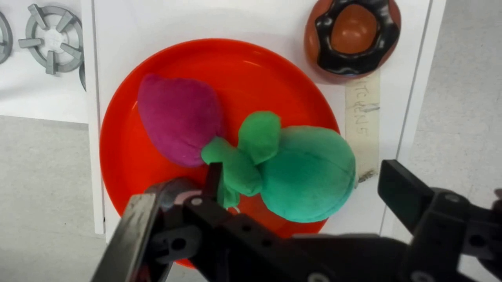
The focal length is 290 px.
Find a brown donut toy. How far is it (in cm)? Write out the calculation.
Position in the image: (325, 58)
Opposite edges: (303, 41), (397, 41)
Span in the image = 397 − 303 = 94 px
Actual span ≈ 5.8 cm
Distance from the camera = focal length × actual span / span in the image = 290 × 5.8 / 94 = 17.9 cm
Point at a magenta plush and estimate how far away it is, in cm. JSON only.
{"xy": [180, 119], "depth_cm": 18.6}
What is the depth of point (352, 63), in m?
0.19
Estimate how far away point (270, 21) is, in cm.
21.1
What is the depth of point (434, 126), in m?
1.05
